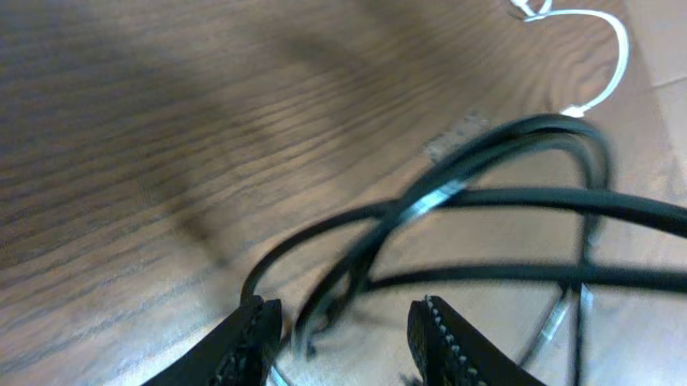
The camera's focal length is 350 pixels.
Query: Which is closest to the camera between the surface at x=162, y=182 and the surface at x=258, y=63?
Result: The surface at x=162, y=182.
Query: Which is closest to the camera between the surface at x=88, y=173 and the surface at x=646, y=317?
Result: The surface at x=88, y=173.
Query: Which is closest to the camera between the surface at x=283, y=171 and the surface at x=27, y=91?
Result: The surface at x=27, y=91.
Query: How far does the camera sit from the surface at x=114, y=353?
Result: About 13.4 cm.
